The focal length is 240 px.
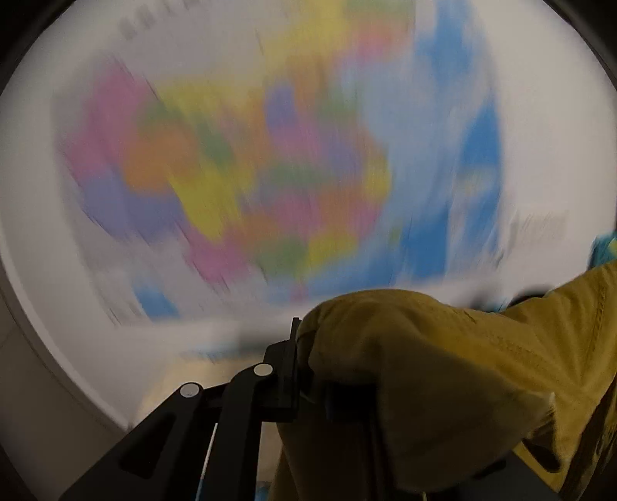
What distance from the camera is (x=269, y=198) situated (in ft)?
1.072

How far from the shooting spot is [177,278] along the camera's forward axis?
38.9cm

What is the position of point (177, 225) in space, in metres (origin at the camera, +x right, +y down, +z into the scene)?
(-0.218, -0.064, 0.345)

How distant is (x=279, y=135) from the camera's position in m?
0.287

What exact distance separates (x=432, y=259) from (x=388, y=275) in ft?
0.268

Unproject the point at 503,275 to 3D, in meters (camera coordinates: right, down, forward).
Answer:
(0.409, 0.024, 0.376)

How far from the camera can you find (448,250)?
0.357 metres

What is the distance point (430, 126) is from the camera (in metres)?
0.272

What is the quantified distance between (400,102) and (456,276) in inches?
12.37

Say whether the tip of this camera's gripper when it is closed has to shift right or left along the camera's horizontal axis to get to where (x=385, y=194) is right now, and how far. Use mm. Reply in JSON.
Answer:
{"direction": "right", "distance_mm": 111}

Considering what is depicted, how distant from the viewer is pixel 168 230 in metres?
0.349

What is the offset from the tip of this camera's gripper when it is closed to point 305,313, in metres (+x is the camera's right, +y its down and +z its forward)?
(-0.007, 0.053, 0.284)

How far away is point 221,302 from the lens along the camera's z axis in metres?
0.409

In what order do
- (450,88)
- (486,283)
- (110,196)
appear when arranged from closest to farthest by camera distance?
(450,88), (110,196), (486,283)

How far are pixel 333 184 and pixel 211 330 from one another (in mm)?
363

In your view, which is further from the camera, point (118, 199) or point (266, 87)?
point (118, 199)

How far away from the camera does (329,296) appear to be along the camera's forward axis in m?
0.398

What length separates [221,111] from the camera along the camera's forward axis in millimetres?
269

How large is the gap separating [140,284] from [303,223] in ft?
1.183

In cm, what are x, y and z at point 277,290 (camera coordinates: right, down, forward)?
(-5.3, 4.4, 39.4)

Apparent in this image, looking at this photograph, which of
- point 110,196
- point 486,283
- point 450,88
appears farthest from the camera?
point 486,283

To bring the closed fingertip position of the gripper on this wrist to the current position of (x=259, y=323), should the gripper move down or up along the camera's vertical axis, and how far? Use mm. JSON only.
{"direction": "down", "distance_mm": 76}

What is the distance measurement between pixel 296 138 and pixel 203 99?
6.17 inches

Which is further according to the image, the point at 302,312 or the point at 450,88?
the point at 302,312

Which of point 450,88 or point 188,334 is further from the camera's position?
point 188,334

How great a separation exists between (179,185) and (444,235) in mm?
433

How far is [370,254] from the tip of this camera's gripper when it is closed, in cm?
25.6
